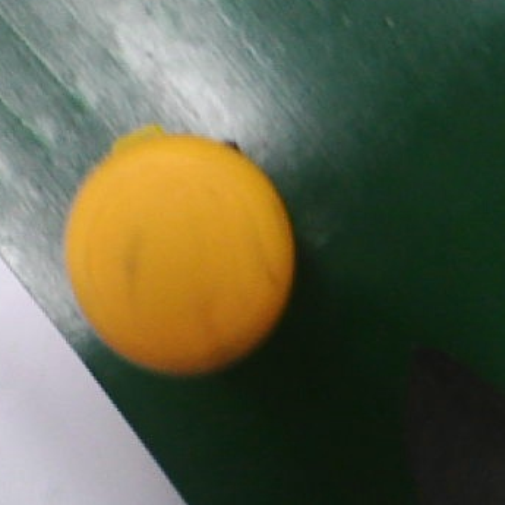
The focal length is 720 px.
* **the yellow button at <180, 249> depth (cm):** 10.0
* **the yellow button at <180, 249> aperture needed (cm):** 3.5
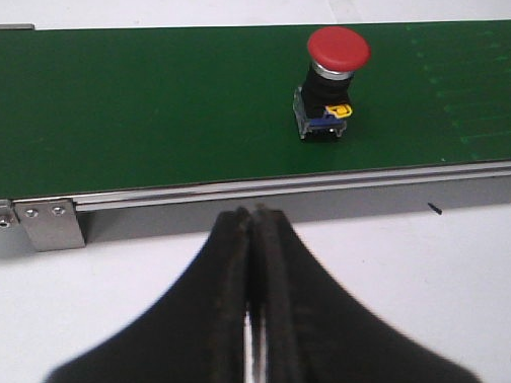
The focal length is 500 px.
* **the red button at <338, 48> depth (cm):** 30.4
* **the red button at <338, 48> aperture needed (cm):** 3.7
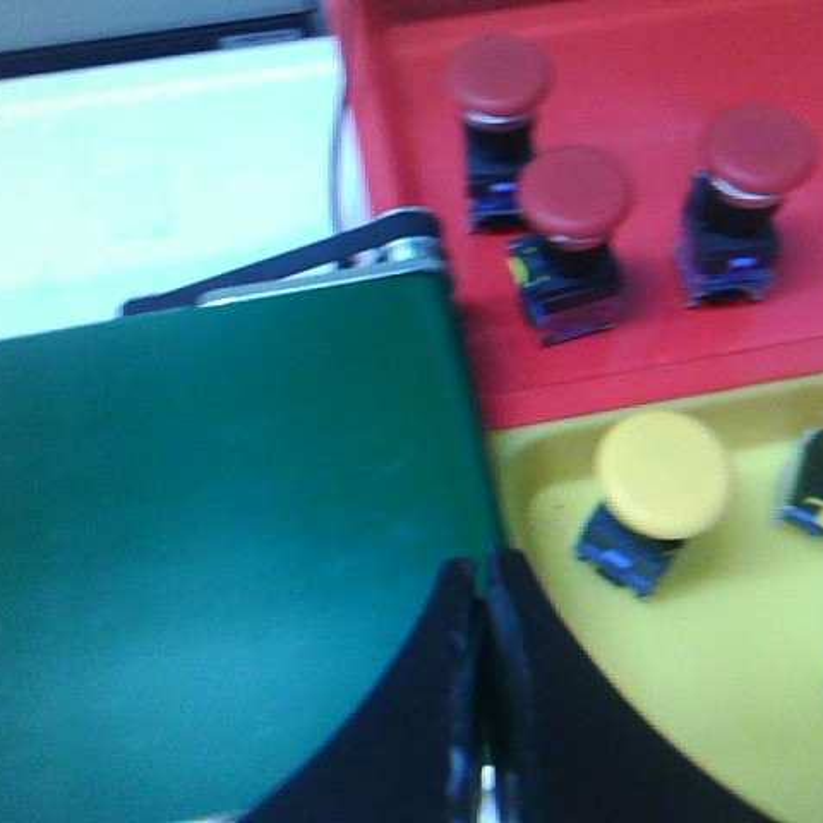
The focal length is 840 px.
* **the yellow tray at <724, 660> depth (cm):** 28.6
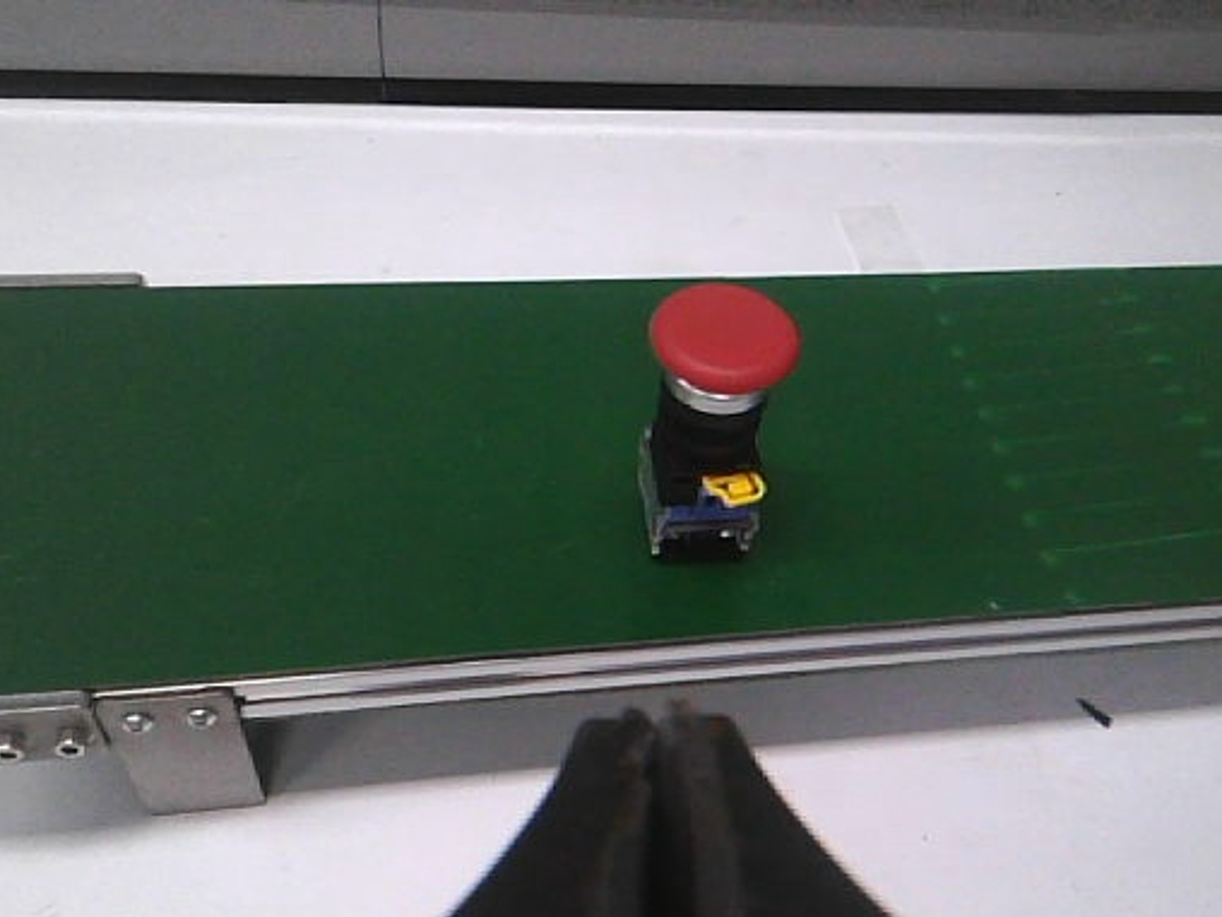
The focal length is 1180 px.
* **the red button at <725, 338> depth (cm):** 29.6
